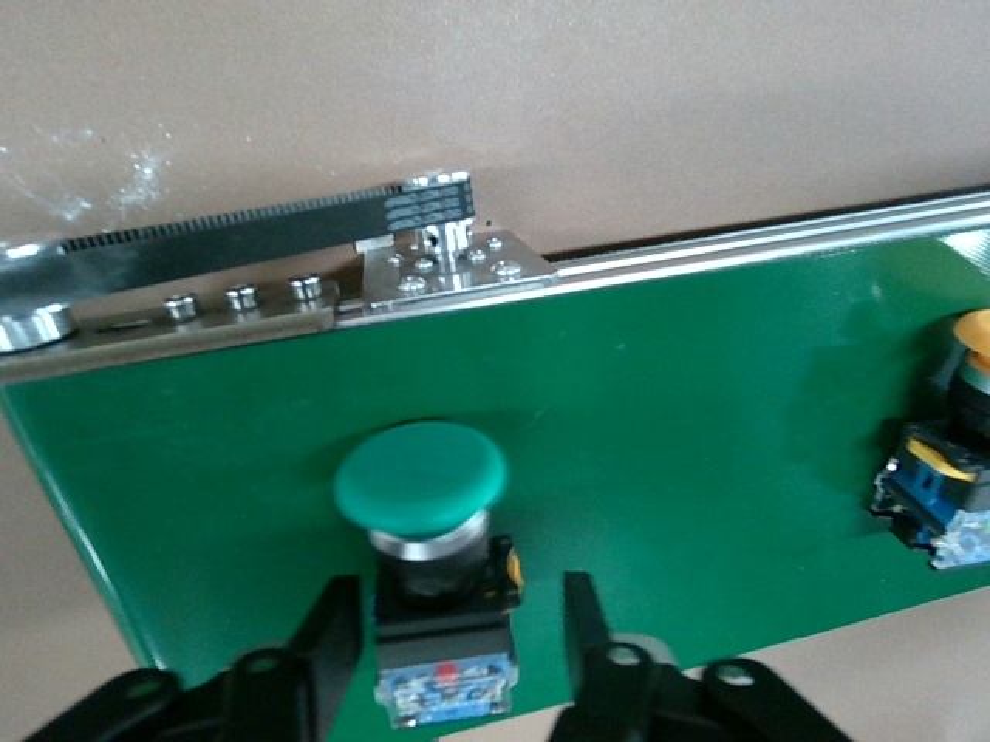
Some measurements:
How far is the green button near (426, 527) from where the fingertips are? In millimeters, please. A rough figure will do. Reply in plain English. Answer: Estimated at 40 mm.
